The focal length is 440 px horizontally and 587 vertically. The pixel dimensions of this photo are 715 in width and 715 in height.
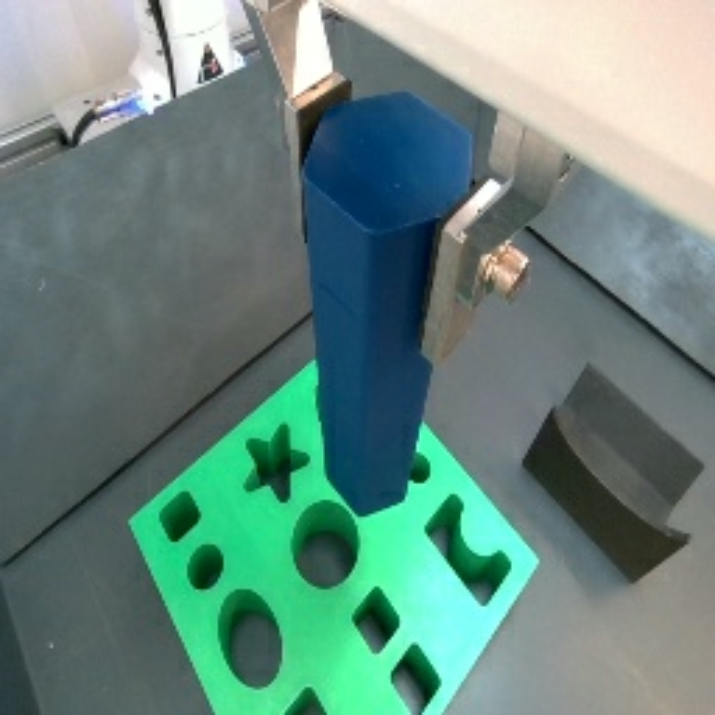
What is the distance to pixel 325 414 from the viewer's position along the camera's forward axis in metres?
0.210

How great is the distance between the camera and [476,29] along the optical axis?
7.2 centimetres

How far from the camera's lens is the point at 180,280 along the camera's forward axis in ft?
1.404

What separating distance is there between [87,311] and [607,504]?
46.9 cm

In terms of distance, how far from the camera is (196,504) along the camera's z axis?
0.354 m

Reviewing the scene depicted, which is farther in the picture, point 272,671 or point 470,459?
point 470,459

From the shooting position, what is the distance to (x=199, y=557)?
1.122 feet

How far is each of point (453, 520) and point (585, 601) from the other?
12.5 cm

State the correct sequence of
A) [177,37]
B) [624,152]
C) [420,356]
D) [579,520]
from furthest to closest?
1. [177,37]
2. [579,520]
3. [420,356]
4. [624,152]

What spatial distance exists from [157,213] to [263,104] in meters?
0.145

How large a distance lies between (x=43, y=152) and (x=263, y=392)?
509mm

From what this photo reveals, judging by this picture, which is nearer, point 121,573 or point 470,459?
point 121,573

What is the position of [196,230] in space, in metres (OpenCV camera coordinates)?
(-0.151, -0.097, 0.434)

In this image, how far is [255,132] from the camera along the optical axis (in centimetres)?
46.2

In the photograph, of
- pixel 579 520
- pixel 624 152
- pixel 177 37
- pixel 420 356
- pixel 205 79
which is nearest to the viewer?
pixel 624 152

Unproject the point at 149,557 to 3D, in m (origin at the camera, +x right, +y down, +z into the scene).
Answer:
(-0.152, 0.113, 0.331)

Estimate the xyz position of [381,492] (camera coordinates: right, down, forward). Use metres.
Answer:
(0.017, 0.053, 0.235)

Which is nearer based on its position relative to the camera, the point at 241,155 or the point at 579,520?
the point at 579,520

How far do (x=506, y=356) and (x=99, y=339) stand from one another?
42.1 centimetres

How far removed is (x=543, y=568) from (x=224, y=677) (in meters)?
0.275

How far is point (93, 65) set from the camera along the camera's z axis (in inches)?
28.20

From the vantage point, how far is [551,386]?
0.483 m

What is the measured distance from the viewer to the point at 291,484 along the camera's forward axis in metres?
0.364
